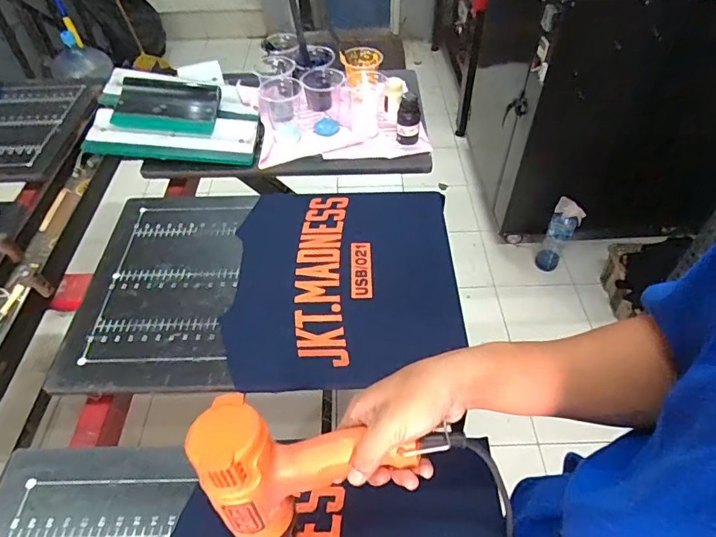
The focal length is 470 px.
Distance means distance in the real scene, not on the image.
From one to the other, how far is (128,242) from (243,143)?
321mm

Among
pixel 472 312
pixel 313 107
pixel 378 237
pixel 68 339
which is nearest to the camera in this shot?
pixel 68 339

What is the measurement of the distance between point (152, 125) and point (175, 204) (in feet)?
0.714

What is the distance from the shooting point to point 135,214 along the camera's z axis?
906 mm

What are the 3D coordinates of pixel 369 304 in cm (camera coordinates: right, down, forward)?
(1.8, 5.8, 75.9)

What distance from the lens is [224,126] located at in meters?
1.033

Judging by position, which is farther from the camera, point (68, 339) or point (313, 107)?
point (313, 107)

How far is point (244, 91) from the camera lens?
1.131 meters

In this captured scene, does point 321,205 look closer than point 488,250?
Yes

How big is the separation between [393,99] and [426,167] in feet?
0.604

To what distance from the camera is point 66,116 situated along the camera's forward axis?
115.7 cm

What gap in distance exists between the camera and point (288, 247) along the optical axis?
2.715 feet

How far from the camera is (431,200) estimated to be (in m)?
0.925

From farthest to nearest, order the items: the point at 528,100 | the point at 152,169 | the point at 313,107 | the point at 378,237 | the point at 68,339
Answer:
the point at 528,100, the point at 313,107, the point at 152,169, the point at 378,237, the point at 68,339

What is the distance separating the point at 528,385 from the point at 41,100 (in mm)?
1364

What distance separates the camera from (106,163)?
101.7cm

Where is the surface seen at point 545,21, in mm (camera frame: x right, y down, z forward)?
(526, -695, 1331)

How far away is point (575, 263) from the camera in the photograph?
1952 millimetres

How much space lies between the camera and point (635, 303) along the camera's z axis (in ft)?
5.612

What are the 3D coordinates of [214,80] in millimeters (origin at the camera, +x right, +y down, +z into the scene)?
(-364, -477, 1201)

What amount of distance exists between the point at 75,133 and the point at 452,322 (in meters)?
0.974

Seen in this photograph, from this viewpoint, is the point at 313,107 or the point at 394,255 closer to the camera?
the point at 394,255

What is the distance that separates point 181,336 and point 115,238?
281 mm
